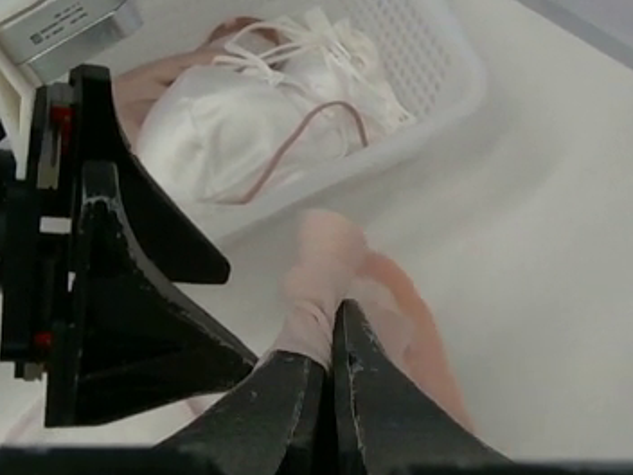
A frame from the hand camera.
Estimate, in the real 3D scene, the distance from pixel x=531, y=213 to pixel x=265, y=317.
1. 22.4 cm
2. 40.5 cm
1. 22.4 cm
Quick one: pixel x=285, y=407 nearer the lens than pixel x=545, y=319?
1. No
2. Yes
2. Yes
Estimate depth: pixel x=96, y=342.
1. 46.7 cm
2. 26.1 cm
2. 26.1 cm
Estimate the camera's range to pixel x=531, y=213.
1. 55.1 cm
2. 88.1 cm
1. 55.1 cm
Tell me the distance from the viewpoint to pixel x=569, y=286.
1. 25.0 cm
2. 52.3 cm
2. 52.3 cm
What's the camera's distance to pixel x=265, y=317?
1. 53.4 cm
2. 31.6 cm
1. 53.4 cm
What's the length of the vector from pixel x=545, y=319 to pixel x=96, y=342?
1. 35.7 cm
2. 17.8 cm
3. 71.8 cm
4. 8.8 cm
1. 35.7 cm
